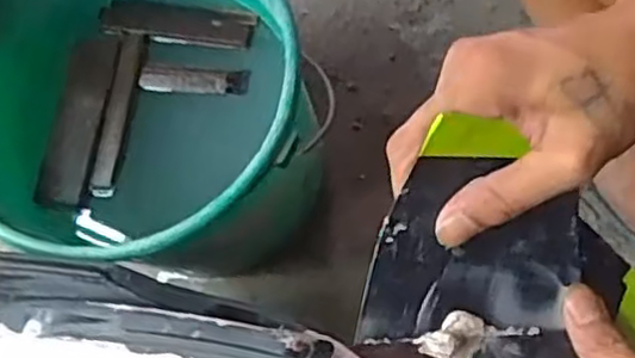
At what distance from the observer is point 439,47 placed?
82.8 cm

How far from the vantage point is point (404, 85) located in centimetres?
82.1

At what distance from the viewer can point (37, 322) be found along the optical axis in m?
0.560

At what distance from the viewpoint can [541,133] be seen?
0.996ft

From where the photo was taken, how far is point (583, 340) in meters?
0.330

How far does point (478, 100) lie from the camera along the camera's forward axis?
0.295 metres

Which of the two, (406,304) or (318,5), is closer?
(406,304)

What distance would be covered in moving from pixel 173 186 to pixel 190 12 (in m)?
0.156

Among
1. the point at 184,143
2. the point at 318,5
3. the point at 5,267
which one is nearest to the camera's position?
the point at 5,267

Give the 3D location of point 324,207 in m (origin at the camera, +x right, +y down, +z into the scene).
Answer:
(0.011, 0.029, 0.793)

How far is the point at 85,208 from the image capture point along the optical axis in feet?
2.251

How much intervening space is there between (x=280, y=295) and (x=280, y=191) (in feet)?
0.425

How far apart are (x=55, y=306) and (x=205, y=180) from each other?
0.556 ft

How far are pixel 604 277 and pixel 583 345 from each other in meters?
0.056

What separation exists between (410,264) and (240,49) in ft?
1.344

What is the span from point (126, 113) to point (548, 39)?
0.472m

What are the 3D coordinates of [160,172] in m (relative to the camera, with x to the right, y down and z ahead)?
(-0.131, -0.006, 0.687)

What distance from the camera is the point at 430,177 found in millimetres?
312

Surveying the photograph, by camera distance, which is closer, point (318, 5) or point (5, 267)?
point (5, 267)

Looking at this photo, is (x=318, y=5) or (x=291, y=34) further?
(x=318, y=5)

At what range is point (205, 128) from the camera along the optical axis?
686mm

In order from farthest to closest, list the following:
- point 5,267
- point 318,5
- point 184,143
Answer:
point 318,5 → point 184,143 → point 5,267

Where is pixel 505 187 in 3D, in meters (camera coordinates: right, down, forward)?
(0.077, 0.004, 0.303)
